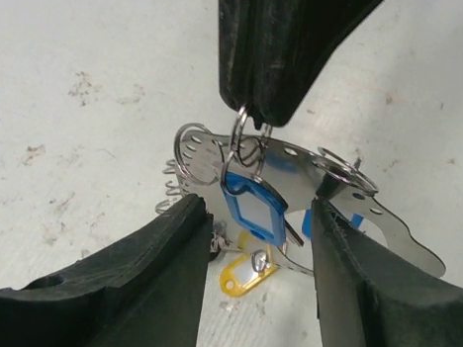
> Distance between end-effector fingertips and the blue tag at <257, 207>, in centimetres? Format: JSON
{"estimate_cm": 0.4}
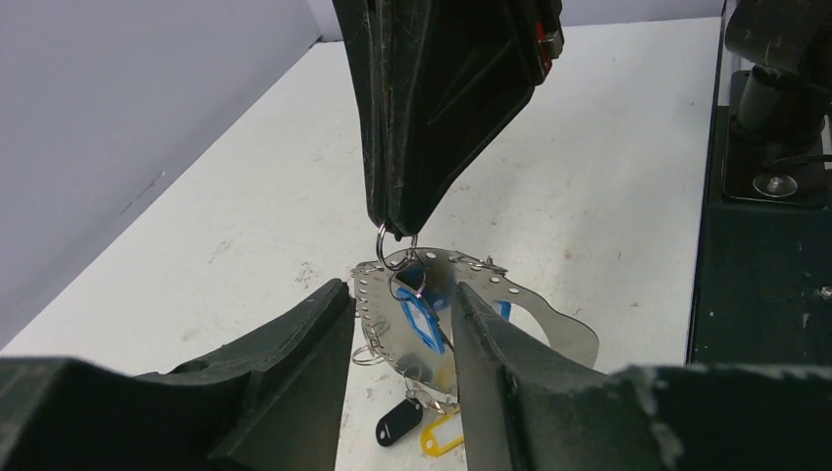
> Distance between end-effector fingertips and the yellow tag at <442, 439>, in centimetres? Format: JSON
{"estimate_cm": 20.7}
